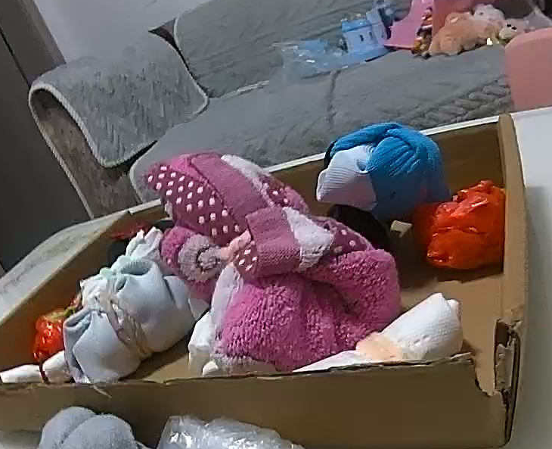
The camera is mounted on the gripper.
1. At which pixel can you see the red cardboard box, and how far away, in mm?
I'd need a view that shows the red cardboard box, and this one doesn't.
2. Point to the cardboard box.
(309, 419)
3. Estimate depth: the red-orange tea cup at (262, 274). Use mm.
I can't spot any red-orange tea cup.
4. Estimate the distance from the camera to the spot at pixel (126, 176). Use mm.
approx. 1477 millimetres
